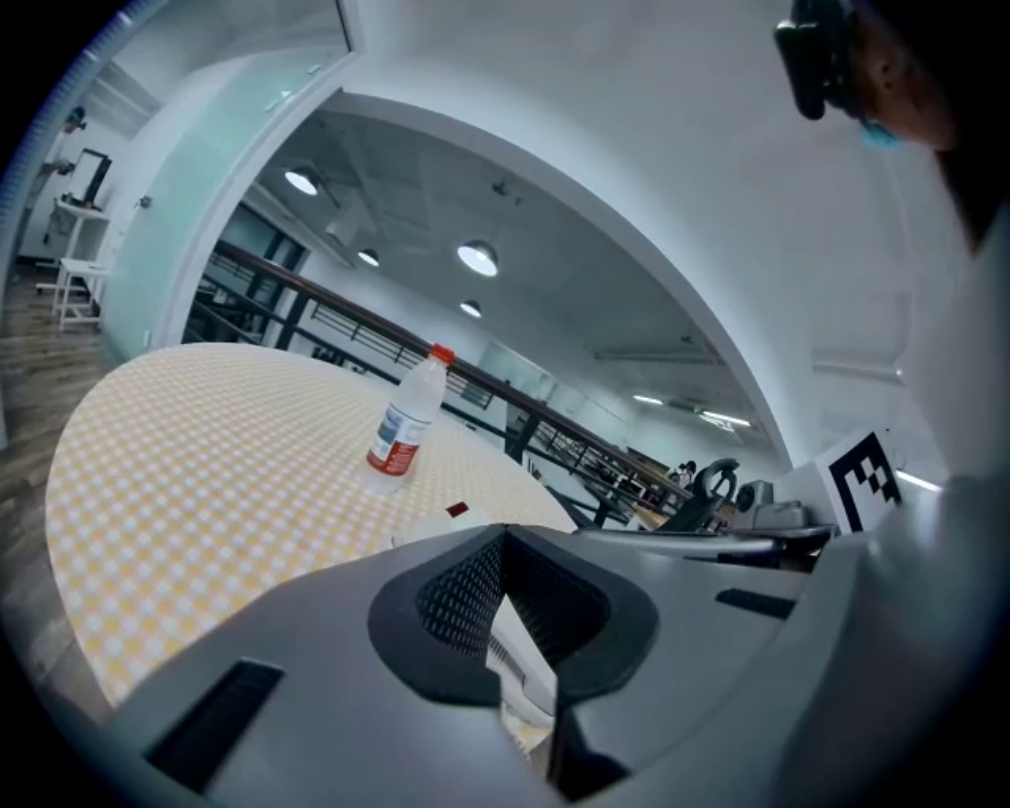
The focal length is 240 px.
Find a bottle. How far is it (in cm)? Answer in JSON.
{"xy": [404, 423], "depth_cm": 29.2}
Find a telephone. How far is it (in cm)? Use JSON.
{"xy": [420, 532], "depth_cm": 17.8}
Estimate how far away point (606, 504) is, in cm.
116.6
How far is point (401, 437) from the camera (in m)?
0.294
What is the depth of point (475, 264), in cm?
257.4
